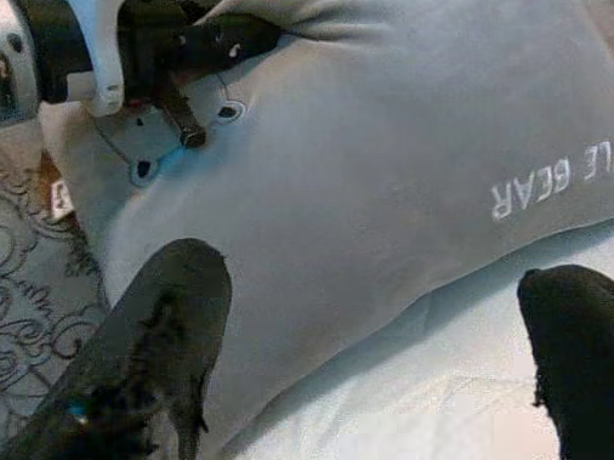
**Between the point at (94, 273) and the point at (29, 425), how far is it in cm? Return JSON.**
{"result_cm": 28.8}

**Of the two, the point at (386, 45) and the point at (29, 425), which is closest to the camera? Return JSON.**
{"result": "point at (29, 425)"}

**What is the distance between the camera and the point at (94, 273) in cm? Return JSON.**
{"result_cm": 32.8}

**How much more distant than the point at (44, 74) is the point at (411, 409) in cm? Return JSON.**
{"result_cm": 5.4}

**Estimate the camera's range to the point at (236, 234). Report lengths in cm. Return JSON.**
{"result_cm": 27.2}

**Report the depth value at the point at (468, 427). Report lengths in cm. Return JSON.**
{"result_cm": 27.0}

